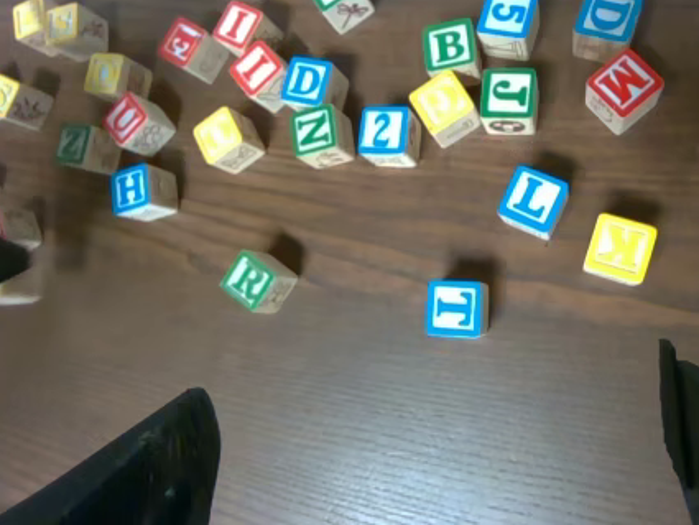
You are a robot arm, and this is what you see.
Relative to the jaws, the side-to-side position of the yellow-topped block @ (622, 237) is four inches right.
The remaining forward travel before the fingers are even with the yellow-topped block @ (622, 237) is seven inches.
